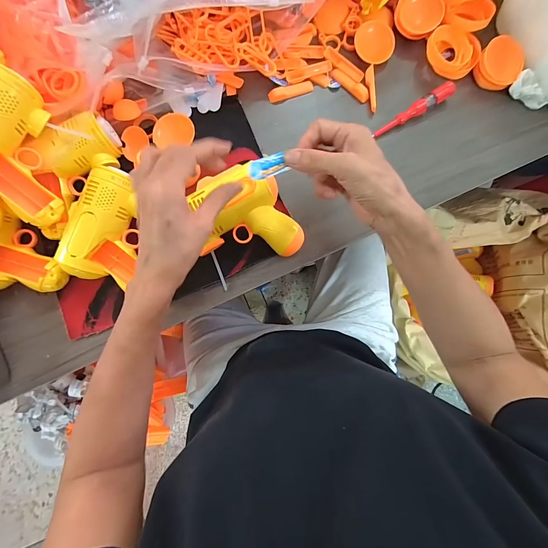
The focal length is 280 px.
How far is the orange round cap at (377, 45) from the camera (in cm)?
38.7
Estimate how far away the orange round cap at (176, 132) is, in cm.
38.1
